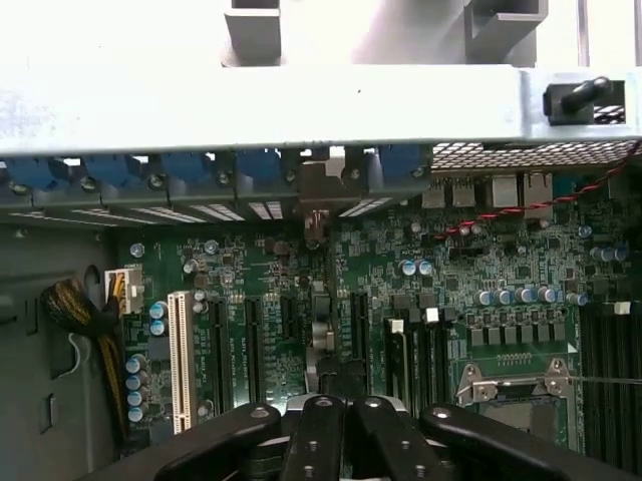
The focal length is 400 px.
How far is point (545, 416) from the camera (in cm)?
23.9
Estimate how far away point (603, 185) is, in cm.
22.6
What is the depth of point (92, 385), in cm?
20.1
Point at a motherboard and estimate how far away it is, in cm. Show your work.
Location: (393, 308)
Opposite edges: (142, 308), (580, 316)
Apparent size = sqrt((580 - 142)**2 + (316 - 308)**2) = 438 px
True size ~ 26.5 cm
Distance = focal length * true size / apparent size = 400 * 26.5 / 438 = 24.2 cm
